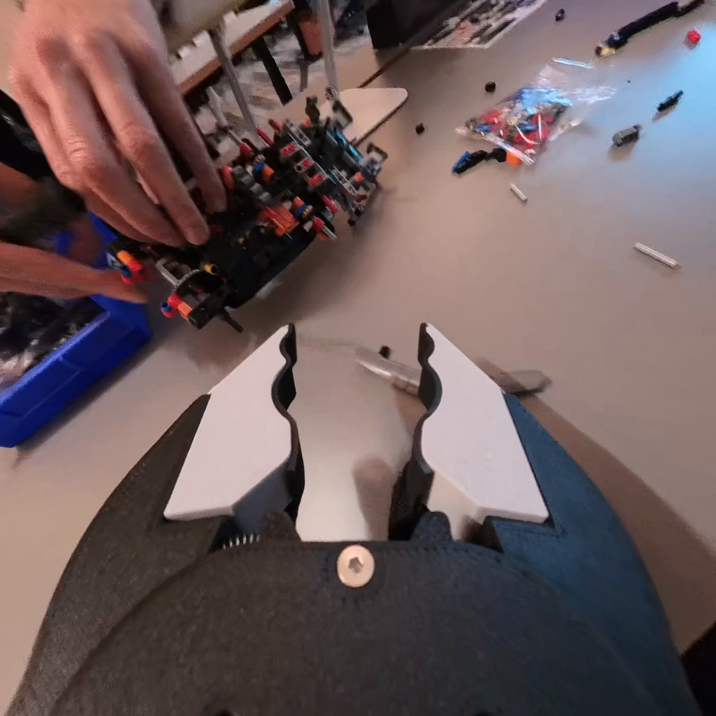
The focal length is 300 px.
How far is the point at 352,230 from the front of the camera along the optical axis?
29.4 centimetres

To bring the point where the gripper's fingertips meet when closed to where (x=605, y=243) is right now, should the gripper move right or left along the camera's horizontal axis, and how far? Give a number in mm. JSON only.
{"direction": "right", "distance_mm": 155}

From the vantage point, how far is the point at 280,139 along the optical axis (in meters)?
0.244

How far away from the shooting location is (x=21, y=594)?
222mm

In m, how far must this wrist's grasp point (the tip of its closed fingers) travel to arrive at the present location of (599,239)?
0.170

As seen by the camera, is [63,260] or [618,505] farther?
[63,260]

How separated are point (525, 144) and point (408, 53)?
0.364m

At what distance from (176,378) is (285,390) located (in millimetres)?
228

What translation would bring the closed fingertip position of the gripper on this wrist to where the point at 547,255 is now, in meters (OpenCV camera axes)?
(0.126, -0.053, 0.048)

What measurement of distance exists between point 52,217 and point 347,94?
47.2 centimetres

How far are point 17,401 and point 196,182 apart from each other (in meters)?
0.276

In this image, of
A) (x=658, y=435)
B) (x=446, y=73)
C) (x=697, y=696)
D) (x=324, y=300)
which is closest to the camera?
(x=697, y=696)

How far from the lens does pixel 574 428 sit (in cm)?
14.7

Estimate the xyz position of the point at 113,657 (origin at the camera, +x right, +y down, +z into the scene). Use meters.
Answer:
(-0.033, 0.040, 0.040)

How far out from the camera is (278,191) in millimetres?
232

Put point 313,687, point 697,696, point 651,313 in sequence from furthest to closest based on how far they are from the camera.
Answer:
point 651,313, point 697,696, point 313,687

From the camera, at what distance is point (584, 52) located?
29.6 cm

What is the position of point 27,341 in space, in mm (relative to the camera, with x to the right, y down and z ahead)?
(-327, -16, 298)

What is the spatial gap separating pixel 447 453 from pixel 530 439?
2.3cm

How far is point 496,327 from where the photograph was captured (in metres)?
0.188

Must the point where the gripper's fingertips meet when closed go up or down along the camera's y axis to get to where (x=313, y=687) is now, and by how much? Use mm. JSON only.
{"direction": "down", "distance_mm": 57}

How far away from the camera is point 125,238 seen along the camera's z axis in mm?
204

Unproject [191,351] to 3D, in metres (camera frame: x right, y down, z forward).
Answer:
(-0.163, -0.006, 0.293)

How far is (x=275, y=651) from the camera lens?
0.134ft

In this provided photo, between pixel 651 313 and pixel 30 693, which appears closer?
pixel 30 693

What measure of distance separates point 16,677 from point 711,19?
2.329 feet
